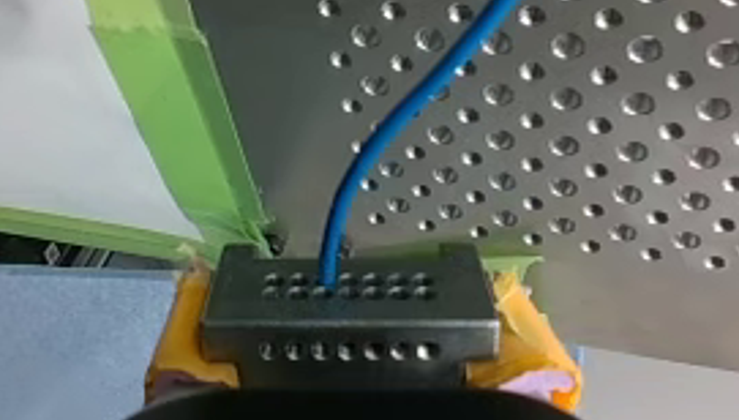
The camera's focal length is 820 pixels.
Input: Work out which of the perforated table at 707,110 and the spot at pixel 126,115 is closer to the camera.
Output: The perforated table at 707,110.
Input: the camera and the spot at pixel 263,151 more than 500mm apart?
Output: Nope.
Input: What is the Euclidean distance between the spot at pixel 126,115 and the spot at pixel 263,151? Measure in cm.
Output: Approximately 5.8cm.
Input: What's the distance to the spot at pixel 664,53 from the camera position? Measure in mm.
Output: Approximately 232mm.
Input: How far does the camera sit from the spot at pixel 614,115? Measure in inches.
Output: Approximately 10.0in.
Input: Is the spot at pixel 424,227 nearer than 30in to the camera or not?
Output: Yep.
